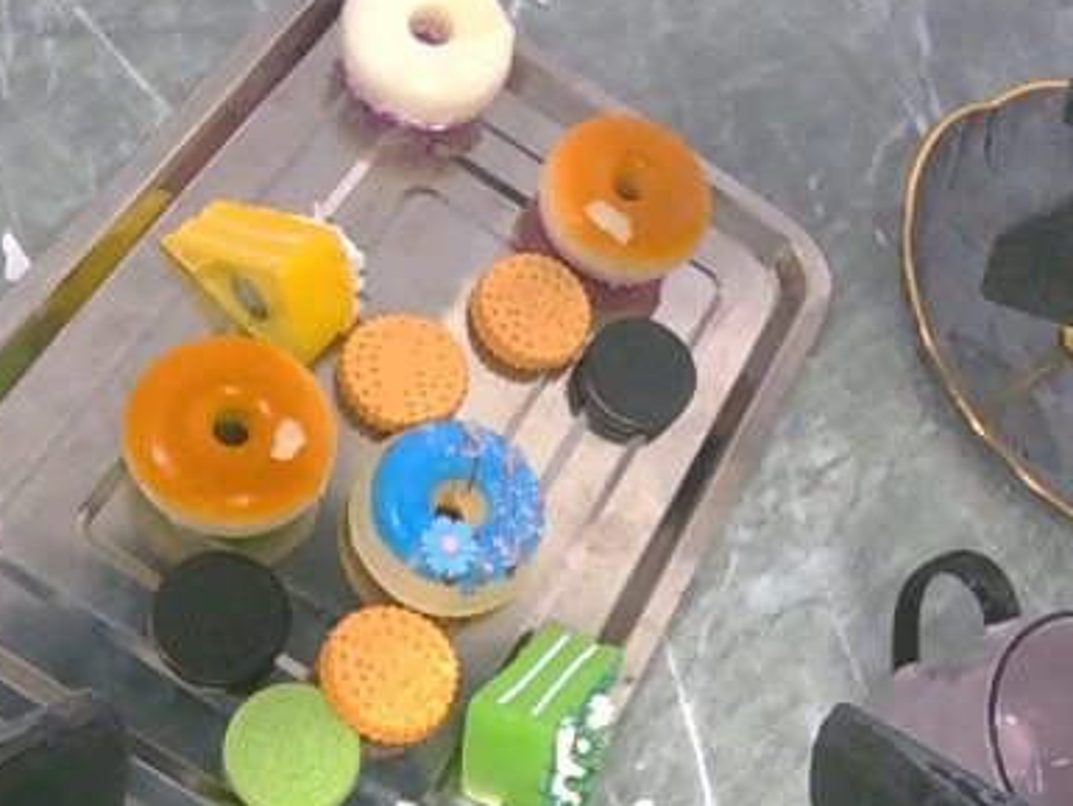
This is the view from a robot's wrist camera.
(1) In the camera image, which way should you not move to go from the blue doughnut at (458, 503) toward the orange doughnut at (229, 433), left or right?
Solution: right
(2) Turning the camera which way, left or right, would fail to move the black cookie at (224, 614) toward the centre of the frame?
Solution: right
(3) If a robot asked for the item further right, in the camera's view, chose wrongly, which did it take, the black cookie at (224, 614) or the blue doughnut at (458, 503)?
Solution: the black cookie
